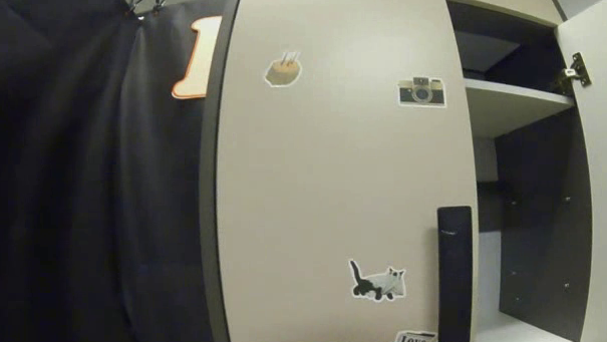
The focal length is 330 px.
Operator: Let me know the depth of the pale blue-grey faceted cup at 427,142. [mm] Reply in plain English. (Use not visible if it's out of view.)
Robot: not visible
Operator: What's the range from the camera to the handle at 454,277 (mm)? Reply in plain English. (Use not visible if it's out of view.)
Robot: The handle at 454,277 sits 255mm from the camera.
